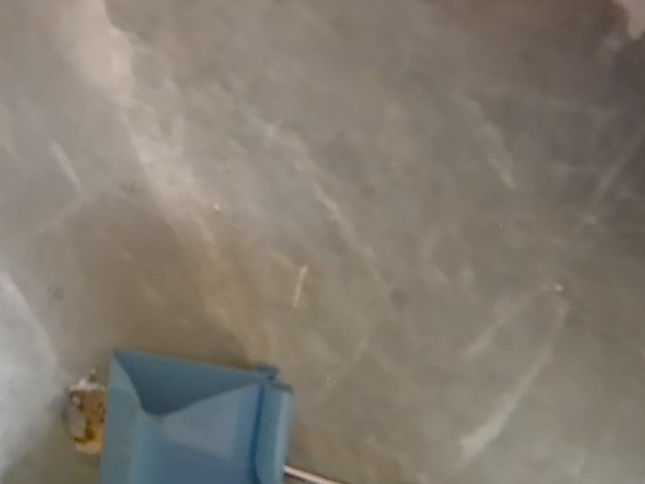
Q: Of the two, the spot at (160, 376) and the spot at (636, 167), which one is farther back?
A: The spot at (636, 167) sits farther back.
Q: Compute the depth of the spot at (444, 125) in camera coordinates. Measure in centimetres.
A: The depth is 10.0 cm.
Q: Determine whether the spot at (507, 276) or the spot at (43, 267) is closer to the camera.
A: The spot at (43, 267) is nearer.
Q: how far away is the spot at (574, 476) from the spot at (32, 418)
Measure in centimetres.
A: Around 8.5 cm, point to point.
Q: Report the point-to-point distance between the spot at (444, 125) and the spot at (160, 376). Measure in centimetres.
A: About 5.4 cm apart.
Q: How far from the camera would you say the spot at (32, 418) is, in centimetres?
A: 8.9 cm, roughly.
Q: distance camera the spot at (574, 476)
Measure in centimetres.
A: Looks like 11.7 cm.
